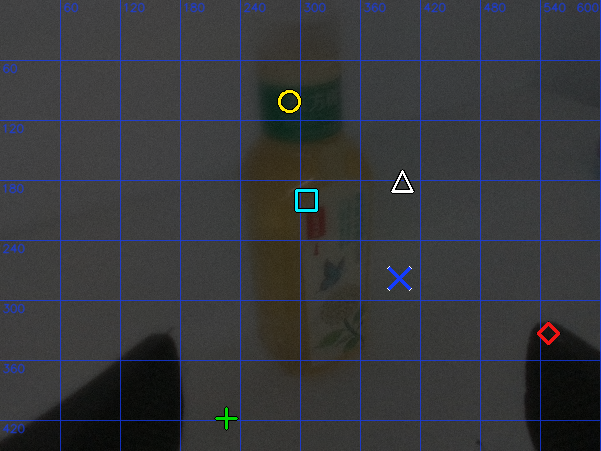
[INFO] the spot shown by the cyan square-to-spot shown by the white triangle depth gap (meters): 0.253
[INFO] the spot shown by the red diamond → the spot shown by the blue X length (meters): 0.306
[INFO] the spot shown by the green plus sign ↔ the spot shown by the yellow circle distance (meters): 0.179
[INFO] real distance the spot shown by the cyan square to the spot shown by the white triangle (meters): 0.271
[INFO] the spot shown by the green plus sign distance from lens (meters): 0.319
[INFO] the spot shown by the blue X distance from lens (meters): 0.410
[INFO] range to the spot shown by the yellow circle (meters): 0.258
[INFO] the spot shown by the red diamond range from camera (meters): 0.106
